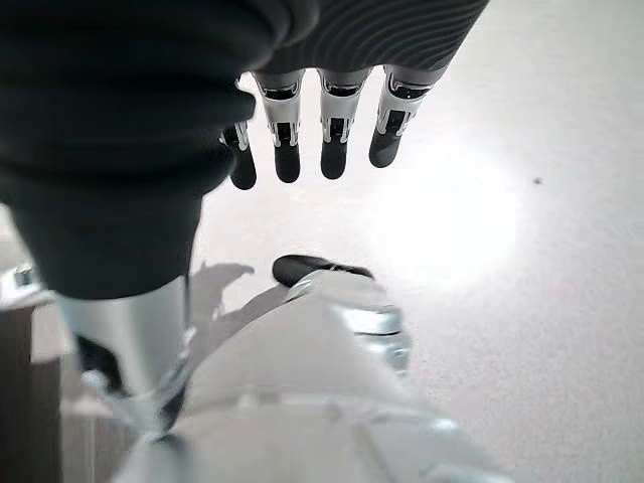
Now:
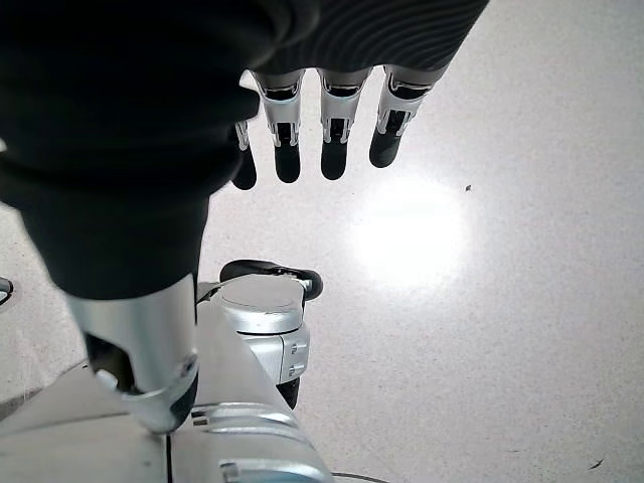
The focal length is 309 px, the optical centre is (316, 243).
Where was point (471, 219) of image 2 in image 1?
[538, 215]
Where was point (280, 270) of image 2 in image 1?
[333, 267]
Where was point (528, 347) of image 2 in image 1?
[595, 352]
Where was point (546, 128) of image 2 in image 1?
[629, 113]
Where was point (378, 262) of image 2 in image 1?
[434, 259]
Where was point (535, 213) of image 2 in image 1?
[612, 209]
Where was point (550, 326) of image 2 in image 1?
[621, 331]
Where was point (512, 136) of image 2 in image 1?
[589, 122]
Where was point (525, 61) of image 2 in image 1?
[607, 38]
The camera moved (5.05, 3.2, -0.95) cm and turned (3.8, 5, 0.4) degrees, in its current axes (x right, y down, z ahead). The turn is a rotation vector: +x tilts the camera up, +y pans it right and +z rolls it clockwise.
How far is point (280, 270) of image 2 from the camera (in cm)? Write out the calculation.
In image 1: (333, 267)
Lens distortion: small
Corrected for the turn = (333, 267) rotated by (-3.8, -5, -0.4) degrees = (306, 288)
Shift in x = 306 - 280 = 26 px
Pixels from centre = 306 - 316 = -10 px
Depth = (focal length × move right - pixels from centre × move ahead) / shift = (309 × 5.05 - (-10) × (-0.95)) / 26 = (1560.45 - 9.5) / 26 = 1550.95 / 26 = 59.7 cm
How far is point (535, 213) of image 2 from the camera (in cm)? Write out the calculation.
In image 1: (612, 209)
Lens distortion: small
Corrected for the turn = (612, 209) rotated by (-3.8, -5, -0.4) degrees = (563, 230)
Shift in x = 563 - 535 = 28 px
Pixels from centre = 563 - 316 = 247 px
Depth = (focal length × move right - pixels from centre × move ahead) / shift = (309 × 5.05 - 247 × (-0.95)) / 28 = (1560.45 - (-234.65)) / 28 = 1795.1 / 28 = 64.1 cm
